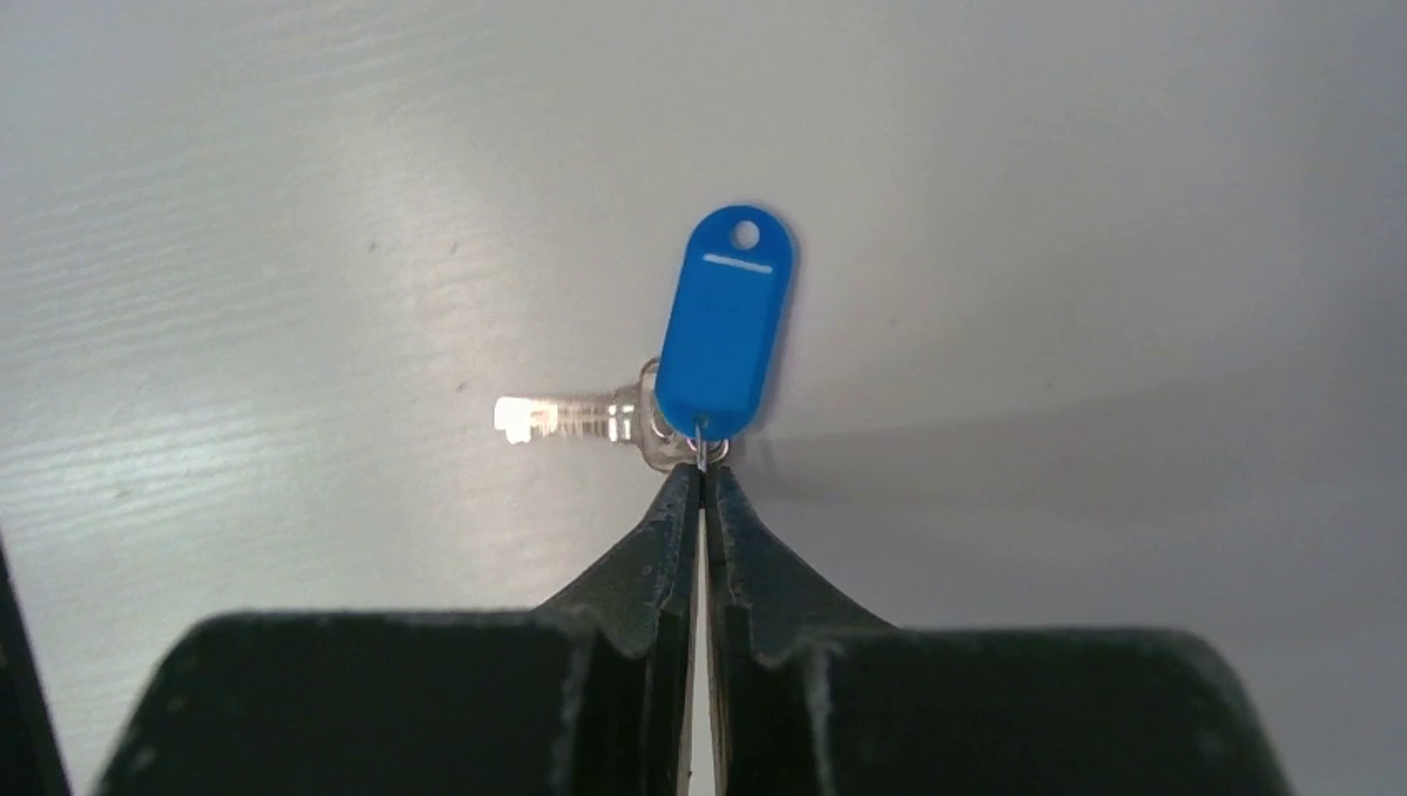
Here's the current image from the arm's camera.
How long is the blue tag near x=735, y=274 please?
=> 4.6 centimetres
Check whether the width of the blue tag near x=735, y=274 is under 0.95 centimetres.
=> nope
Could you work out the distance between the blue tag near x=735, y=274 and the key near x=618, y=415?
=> 4.0 centimetres
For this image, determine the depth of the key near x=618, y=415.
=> 15.7 centimetres
